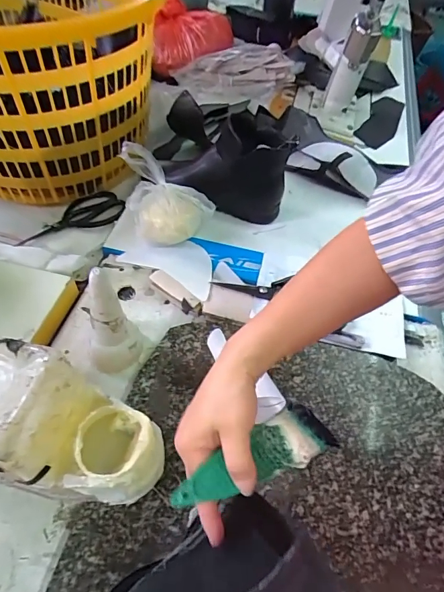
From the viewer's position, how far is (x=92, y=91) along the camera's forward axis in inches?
22.93

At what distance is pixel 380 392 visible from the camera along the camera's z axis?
477 millimetres

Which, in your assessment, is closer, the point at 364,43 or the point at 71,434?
the point at 71,434

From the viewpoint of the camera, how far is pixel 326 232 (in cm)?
66.5

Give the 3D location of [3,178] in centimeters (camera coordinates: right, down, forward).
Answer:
(-35.5, -19.2, 64.3)

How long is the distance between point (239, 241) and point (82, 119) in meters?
0.300

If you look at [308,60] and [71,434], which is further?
[308,60]

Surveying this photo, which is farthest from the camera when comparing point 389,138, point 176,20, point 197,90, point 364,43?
point 176,20

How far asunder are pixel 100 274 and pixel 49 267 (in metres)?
0.241

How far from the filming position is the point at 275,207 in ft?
2.132

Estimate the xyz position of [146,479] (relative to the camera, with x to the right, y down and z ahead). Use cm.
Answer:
(-7.2, 17.5, 37.7)

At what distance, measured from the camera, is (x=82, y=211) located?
692 millimetres

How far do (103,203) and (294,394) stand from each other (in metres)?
0.471

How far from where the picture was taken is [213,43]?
1.083 m

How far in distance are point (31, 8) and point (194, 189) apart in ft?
1.937

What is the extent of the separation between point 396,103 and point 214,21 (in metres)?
0.517

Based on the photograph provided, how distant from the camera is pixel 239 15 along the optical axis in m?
1.137

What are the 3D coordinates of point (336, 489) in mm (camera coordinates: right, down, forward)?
(118, 200, 408)

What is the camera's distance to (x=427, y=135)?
290 mm

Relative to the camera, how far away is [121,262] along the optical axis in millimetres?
610

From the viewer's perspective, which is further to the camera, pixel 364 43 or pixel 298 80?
pixel 298 80

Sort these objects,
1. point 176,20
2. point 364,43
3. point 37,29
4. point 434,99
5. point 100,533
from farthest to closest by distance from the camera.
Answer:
point 434,99 → point 176,20 → point 364,43 → point 37,29 → point 100,533

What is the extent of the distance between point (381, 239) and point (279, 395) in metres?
0.207
